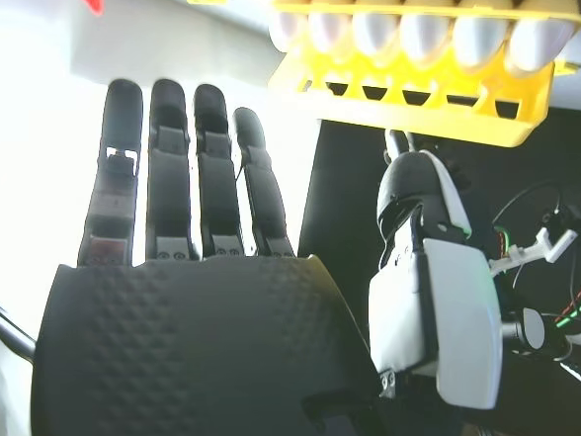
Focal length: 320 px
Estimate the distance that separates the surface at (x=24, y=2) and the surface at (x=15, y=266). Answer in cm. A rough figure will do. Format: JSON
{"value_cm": 30}
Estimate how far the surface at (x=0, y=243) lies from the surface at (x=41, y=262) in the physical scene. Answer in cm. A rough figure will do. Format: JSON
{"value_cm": 5}
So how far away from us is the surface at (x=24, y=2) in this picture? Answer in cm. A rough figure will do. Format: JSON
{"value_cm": 32}
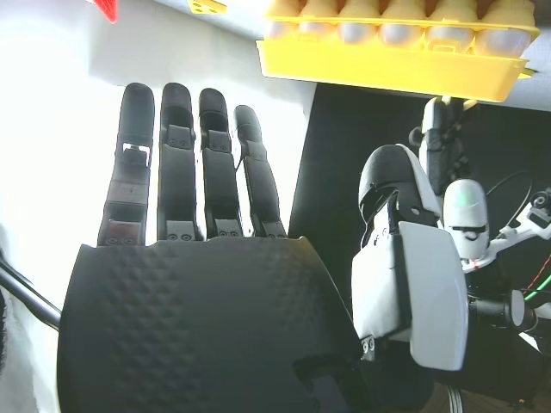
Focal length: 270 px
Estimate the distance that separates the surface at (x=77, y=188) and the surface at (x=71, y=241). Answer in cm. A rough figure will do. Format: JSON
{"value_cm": 8}
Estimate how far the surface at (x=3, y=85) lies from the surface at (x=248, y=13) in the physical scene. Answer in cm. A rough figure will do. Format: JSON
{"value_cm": 32}
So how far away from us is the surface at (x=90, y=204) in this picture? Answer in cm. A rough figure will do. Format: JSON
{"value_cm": 39}
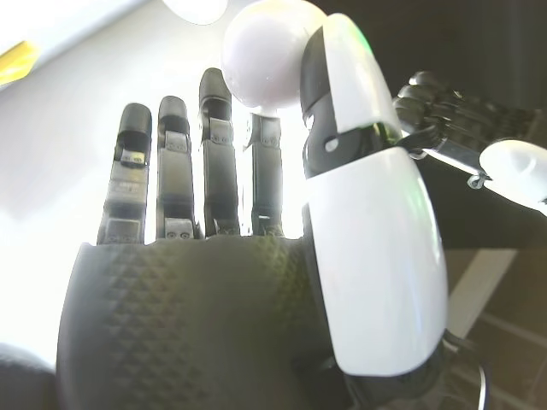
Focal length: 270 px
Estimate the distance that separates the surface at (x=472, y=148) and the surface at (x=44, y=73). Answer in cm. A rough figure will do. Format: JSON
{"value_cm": 43}
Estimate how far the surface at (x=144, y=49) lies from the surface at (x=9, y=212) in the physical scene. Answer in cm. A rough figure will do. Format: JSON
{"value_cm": 24}
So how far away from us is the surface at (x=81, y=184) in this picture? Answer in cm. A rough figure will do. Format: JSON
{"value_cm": 31}
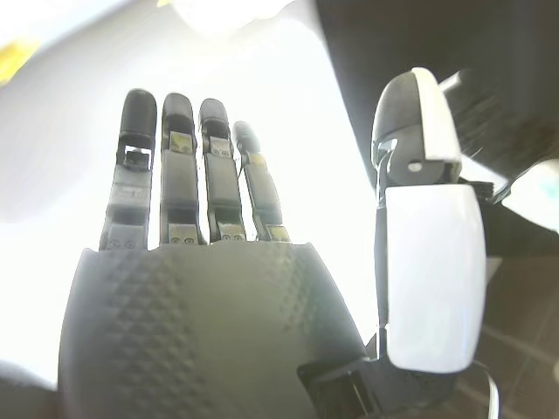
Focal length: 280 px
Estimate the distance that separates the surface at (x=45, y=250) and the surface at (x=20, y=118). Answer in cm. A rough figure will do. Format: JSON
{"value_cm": 14}
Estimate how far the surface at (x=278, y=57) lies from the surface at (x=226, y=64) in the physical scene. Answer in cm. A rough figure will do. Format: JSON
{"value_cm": 6}
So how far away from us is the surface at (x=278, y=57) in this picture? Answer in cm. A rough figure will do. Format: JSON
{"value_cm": 33}
